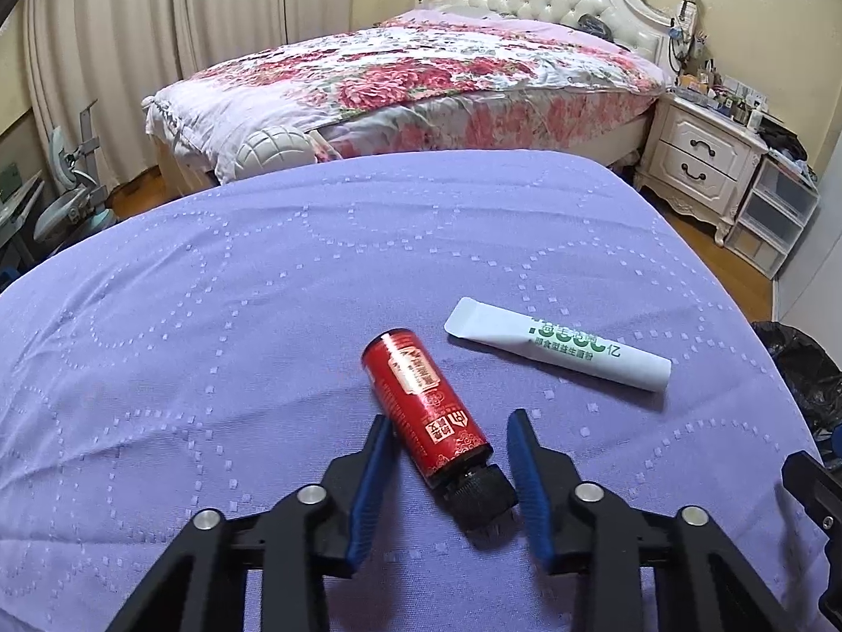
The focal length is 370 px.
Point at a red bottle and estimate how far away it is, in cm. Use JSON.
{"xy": [449, 445], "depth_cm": 10.2}
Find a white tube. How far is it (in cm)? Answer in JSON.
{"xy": [534, 339], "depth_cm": 14.0}
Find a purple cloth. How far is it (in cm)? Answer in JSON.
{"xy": [175, 365], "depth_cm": 13.7}
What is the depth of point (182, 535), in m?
0.05
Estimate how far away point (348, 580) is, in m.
0.09
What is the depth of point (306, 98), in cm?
37.5
